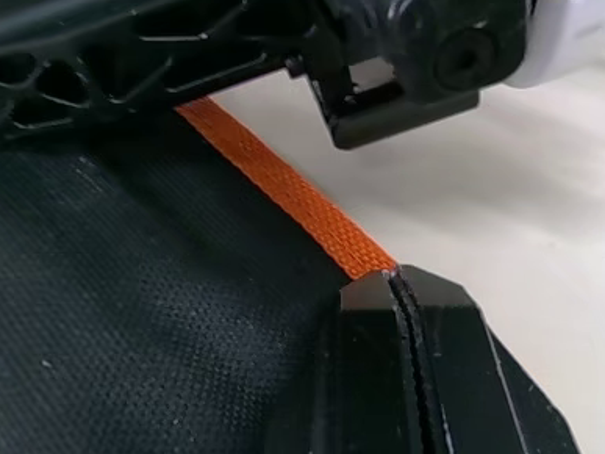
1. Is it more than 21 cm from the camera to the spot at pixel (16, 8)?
No
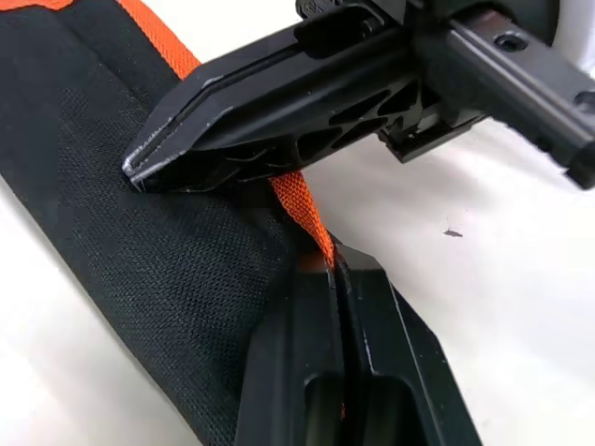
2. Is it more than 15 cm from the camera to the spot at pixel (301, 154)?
No
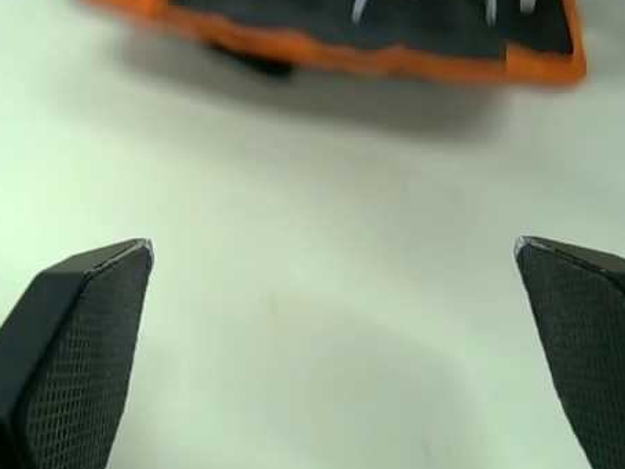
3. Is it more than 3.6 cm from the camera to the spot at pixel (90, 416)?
Yes
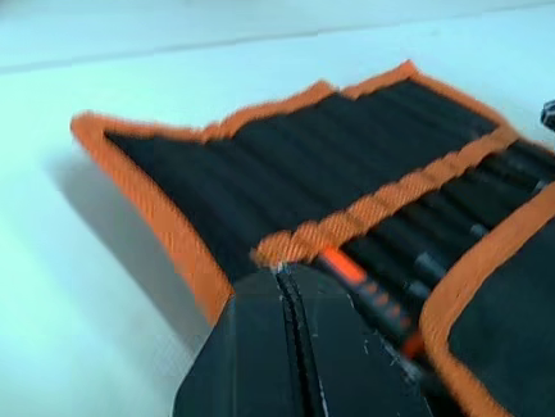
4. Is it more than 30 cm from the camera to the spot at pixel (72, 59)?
No
